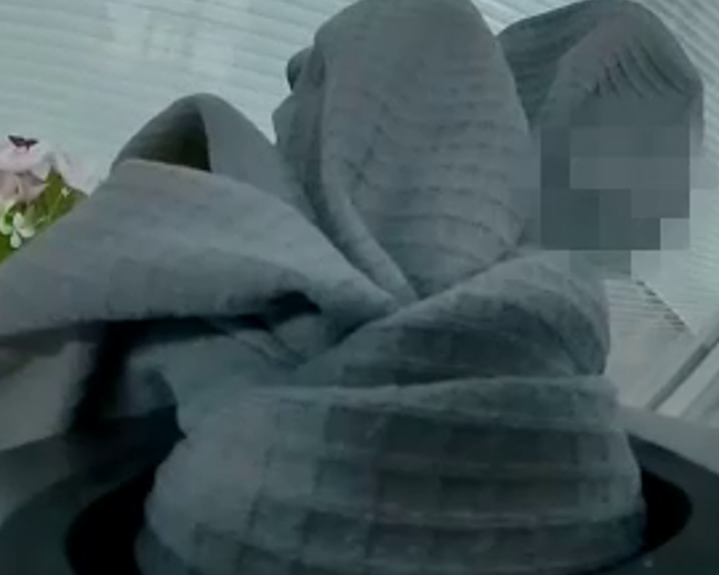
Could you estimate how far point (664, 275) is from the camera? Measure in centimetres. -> 76.4 cm
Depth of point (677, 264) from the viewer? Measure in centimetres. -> 75.0 cm
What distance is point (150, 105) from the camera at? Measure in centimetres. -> 43.6 cm
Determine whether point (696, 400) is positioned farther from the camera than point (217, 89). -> Yes
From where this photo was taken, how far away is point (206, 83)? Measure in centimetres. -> 43.0 cm
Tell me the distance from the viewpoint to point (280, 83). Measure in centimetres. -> 44.1 cm
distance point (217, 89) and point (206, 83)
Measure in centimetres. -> 1.4 cm
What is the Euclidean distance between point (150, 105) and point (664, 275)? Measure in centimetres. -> 101.8 cm
